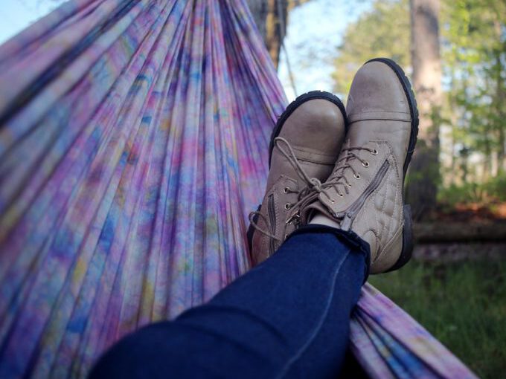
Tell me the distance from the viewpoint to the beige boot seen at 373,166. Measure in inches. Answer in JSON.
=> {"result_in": 32.1}
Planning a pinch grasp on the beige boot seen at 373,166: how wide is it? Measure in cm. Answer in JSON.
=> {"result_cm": 8.2}
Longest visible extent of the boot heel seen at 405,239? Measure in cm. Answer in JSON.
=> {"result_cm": 7.2}
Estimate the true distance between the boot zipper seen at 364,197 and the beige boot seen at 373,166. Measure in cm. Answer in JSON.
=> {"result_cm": 4.9}
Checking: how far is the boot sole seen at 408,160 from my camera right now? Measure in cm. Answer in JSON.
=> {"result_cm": 86.0}
